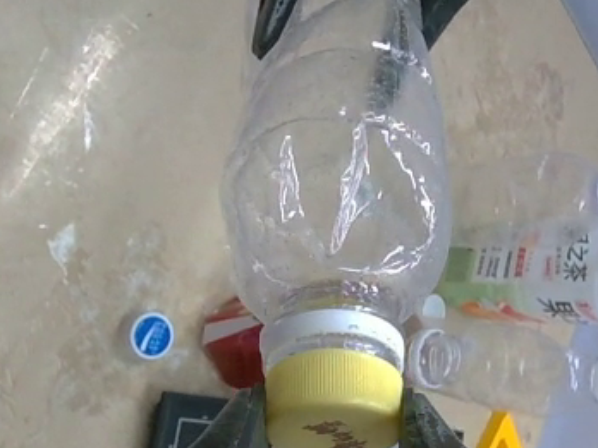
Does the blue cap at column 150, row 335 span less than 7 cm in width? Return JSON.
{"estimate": true}

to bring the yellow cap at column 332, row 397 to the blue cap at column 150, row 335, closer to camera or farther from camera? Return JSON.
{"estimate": "farther"}

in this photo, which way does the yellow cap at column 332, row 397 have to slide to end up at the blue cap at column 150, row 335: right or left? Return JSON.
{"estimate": "left"}

